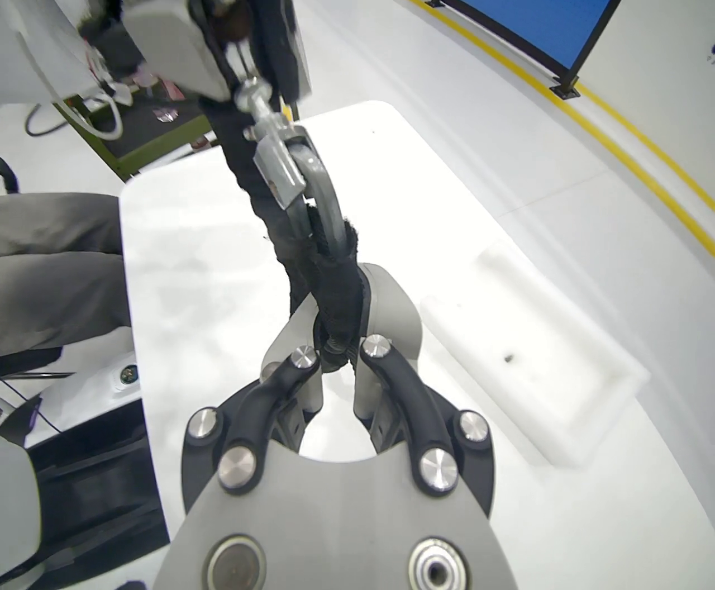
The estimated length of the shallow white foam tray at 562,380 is 25 centimeters.
